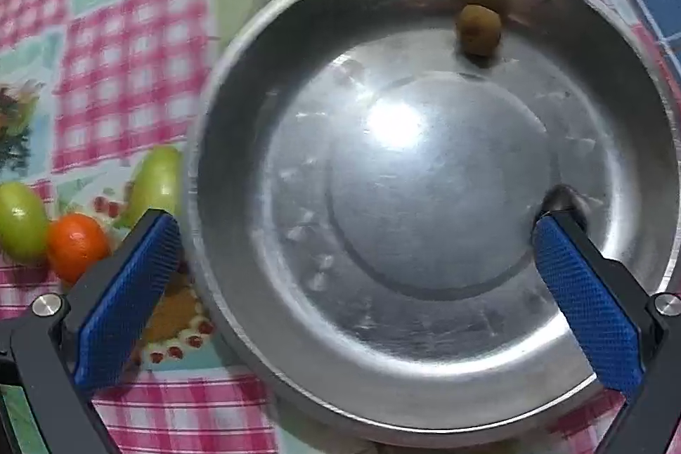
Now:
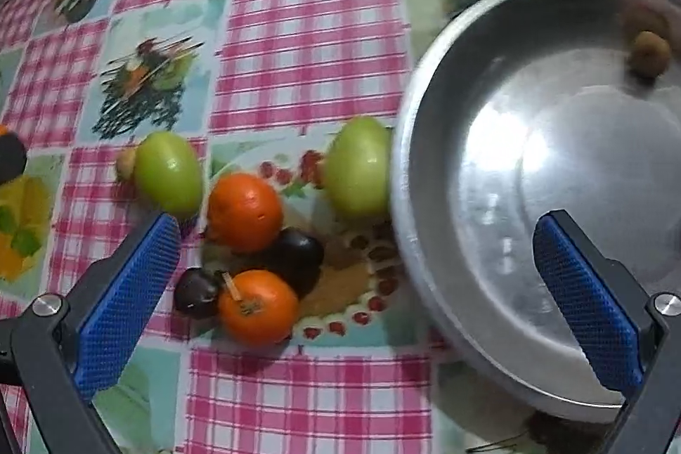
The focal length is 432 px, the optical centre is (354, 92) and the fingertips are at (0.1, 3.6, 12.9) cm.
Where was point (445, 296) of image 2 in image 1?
[243, 326]
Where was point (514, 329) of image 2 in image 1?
[334, 351]
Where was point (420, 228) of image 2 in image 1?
[213, 258]
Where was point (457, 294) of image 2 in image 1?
[261, 322]
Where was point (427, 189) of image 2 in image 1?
[223, 216]
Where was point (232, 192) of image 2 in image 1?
[61, 233]
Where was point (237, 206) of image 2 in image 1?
[66, 247]
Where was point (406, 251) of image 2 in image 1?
[199, 283]
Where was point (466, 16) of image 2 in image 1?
[257, 21]
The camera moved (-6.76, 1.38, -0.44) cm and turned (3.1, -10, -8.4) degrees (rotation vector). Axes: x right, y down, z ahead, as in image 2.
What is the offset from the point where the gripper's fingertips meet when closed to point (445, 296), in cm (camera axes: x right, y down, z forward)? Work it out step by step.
Same point in image 1: (243, 326)
Lens distortion: too large to triangulate
Depth by eye ≈ 15.7 cm
Right of the camera ≈ 3.7 cm
Down from the camera ≈ 8.2 cm
From the fingertips = (right, down, depth) − fingertips = (3.7, 8.2, 15.7) − (0.1, 3.6, 12.9) = (3.6, 4.6, 2.8) cm
Between the fingers? no
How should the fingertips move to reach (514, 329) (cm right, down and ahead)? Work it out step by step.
Same point in image 1: (334, 351)
Lens distortion: too large to triangulate
Depth by eye ≈ 16.3 cm
Right of the camera ≈ 7.2 cm
Down from the camera ≈ 10.6 cm
From the fingertips = (right, down, depth) − fingertips = (7.2, 10.6, 16.3) − (0.1, 3.6, 12.9) = (7.1, 7.0, 3.4) cm
Between the fingers? no
